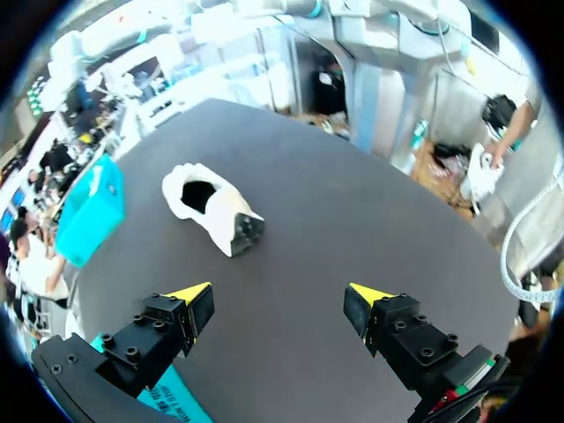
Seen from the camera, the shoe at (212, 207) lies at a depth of 26.3 centimetres.
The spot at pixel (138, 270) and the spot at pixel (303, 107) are 219.0 centimetres apart.
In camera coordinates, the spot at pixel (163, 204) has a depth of 43.5 centimetres.
